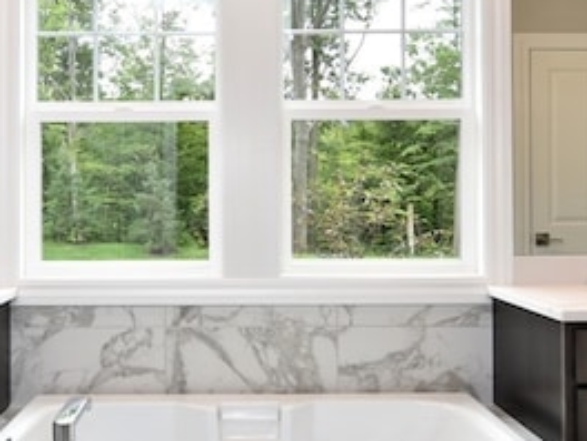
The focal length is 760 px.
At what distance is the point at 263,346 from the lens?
2.65 meters

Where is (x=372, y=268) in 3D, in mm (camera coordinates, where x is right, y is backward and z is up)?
(275, -2783, -168)

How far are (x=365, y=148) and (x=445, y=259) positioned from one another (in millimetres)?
491

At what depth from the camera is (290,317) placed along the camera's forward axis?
2657 mm

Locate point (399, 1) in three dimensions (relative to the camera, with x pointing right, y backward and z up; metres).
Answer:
(0.38, -2.77, 0.79)

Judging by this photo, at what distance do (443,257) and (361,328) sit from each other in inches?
16.1

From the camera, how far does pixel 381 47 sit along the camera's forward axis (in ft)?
9.09

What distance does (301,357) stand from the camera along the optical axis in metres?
2.66

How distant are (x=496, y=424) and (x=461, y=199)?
829mm

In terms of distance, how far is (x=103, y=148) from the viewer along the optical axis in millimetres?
2695

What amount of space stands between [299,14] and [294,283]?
0.96 meters

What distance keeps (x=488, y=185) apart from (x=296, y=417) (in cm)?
103

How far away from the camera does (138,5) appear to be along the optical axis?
2.69 meters

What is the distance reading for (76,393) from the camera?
8.50ft

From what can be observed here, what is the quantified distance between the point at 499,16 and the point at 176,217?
133 centimetres

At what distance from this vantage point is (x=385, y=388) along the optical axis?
8.84 feet

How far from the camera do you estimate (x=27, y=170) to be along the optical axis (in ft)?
8.68

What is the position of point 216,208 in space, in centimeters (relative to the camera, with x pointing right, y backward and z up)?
(-28, -271, 5)
